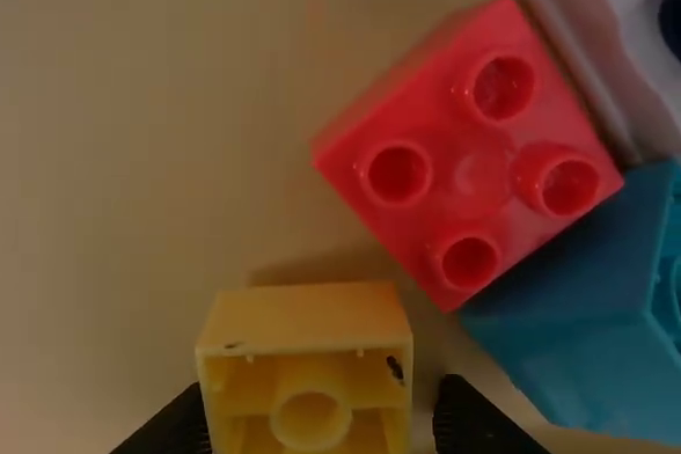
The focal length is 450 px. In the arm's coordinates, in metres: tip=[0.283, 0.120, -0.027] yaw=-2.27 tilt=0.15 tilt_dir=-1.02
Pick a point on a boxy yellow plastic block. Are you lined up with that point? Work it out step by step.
Boxy yellow plastic block: at (305, 314)
Spot straight below the gripper: (327, 403)
Offset right in the image ≈ -0.005 m
Offset up in the image ≈ 0.027 m
Image right, in the arm's axes = (cos(yaw), sin(yaw)) = (cos(-2.27), sin(-2.27)) = (-0.644, -0.765)
Image up, in the arm's axes = (-sin(yaw), cos(yaw)) = (0.765, -0.644)
Move = offset right × image right + offset up × image up = -0.005 × (-0.644, -0.765) + 0.027 × (0.765, -0.644) = (0.024, -0.014) m
Target = tip + move = (0.283, 0.120) + (0.024, -0.014) = (0.307, 0.106) m
Distance to move = √(0.024² + (-0.014)²) = 0.028 m
Lined up (within 0.02 m)? 0.028 ≥ 0.02, so no
